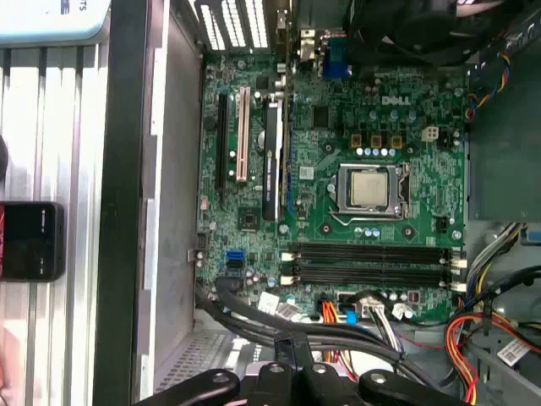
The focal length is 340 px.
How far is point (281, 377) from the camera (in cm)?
10.8
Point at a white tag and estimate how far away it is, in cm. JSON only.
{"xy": [267, 304], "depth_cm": 30.4}
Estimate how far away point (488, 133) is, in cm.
28.1
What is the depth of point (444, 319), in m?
0.30
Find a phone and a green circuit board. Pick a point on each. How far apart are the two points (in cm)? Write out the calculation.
Phone: at (30, 224), depth ≈ 31.7 cm
Green circuit board: at (367, 118), depth ≈ 31.0 cm
Difference across the image ≈ 33.4 cm
Depth difference = 31.7 - 31.0 = 0.7 cm
Total distance = sqrt(difference across the image^2 + depth difference^2) = sqrt(33.4^2 + 0.7^2) = 33.4 cm
